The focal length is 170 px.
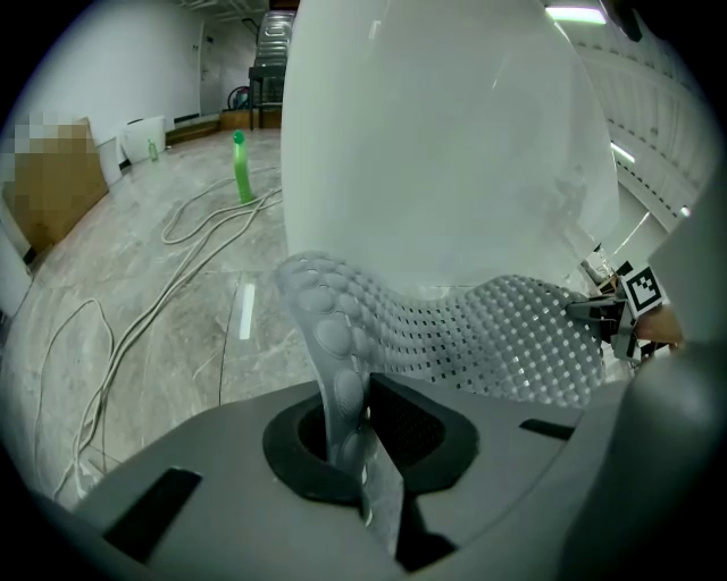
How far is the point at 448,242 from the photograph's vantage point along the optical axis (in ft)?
1.02

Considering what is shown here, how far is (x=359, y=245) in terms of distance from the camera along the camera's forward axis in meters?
0.28

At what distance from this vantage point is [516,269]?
462 millimetres

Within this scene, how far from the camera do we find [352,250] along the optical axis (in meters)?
0.29

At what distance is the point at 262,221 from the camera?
1.410 feet

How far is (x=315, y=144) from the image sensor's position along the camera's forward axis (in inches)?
6.04

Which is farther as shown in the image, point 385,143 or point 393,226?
point 393,226

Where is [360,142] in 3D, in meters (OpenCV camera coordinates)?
(-0.005, -0.163, 0.155)

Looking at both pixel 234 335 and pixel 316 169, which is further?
pixel 234 335

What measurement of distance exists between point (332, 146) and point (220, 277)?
335mm

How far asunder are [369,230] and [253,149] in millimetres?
1415

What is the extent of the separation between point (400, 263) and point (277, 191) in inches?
21.63

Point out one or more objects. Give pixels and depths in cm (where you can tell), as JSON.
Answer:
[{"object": "tub wall", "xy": [444, 136]}, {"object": "bubbled strip", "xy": [341, 375]}, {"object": "green bottle", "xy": [240, 169], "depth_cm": 37.9}]

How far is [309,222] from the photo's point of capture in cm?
24.2

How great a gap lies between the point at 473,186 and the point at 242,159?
0.59 metres

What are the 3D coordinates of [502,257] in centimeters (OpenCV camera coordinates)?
(37.4, -8.9, 39.0)

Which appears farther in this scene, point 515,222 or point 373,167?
point 515,222

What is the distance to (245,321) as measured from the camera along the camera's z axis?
0.27 meters
